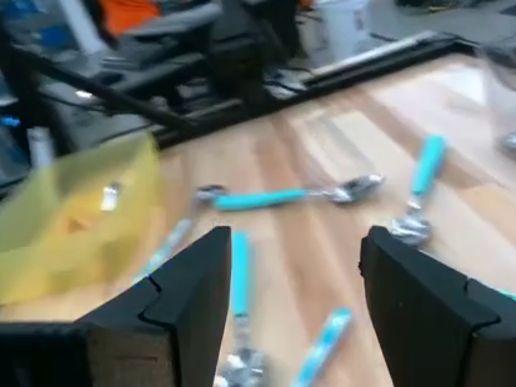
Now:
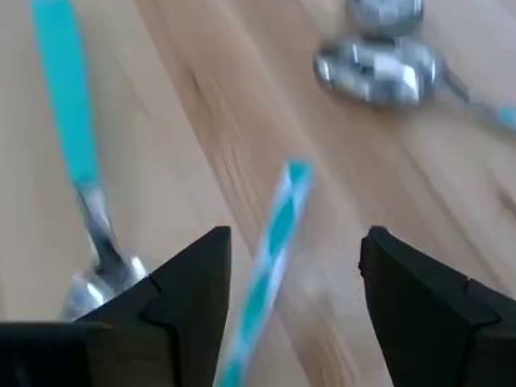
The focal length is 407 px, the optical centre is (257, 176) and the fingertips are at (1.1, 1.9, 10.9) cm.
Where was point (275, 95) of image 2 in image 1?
[338, 276]
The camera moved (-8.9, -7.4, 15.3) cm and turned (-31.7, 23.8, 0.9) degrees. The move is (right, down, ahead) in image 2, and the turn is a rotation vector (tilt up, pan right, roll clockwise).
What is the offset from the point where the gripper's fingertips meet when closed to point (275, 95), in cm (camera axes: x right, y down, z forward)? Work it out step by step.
Same point in image 1: (338, 276)
Lens distortion: small
Without the rotation = (338, 276) rotated by (31.7, -23.8, -0.9) degrees = (161, 41)
Shift in x = 161 - 275 = -114 px
Pixels from centre = 161 - 257 = -96 px
Depth = (focal length * move right - pixels from centre * move ahead) / shift = (407 * (-8.9) - (-96) * 15.3) / (-114) = (-3622.3 - (-1468.8)) / (-114) = -2153.5 / (-114) = 18.9 cm
Right of the camera = (x - centre x) * depth / focal length = (275 - 257) * 18.9 / 407 = 0.8 cm
Down from the camera = (y - centre y) * depth / focal length = (95 - 176) * 18.9 / 407 = -3.8 cm
Offset = (right, down, depth) - fingertips = (0.8, -3.8, 18.9) - (1.1, 1.9, 10.9) = (-0.3, -5.7, 8.0) cm
Between the fingers? no
